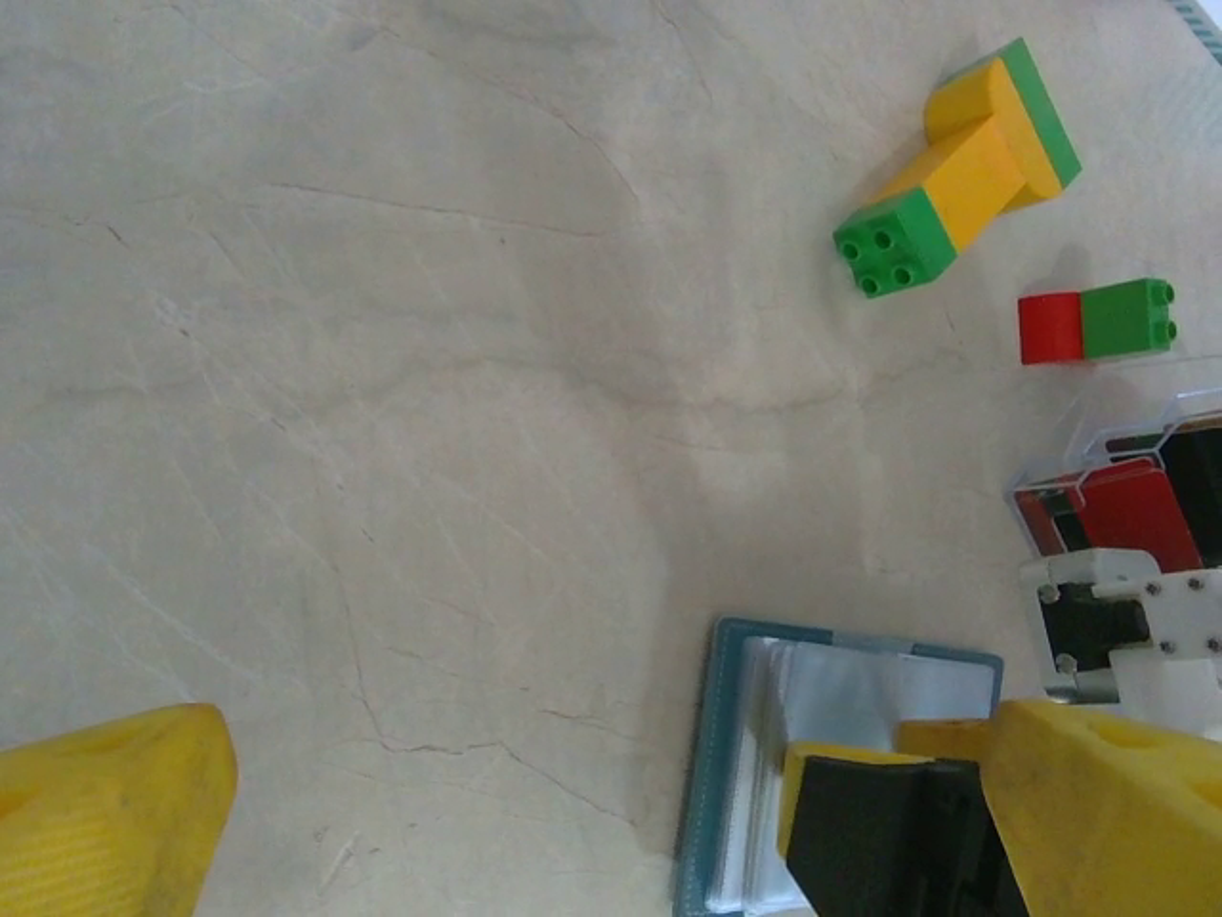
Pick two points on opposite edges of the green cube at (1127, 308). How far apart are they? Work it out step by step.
True span ≈ 3.1 cm
Edges: (1125, 282), (1132, 353)
Span in the image = sqrt((1132 - 1125)^2 + (353 - 282)^2) = 71 px
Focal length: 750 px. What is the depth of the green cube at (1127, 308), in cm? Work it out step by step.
Depth = focal length * true span / span in the image = 750 * 3.1 / 71 = 32.7 cm
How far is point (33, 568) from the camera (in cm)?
17.7
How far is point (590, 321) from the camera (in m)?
0.25
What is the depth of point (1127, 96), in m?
0.40
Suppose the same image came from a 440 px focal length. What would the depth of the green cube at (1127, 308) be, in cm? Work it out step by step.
Depth = focal length * true span / span in the image = 440 * 3.1 / 71 = 19.2 cm
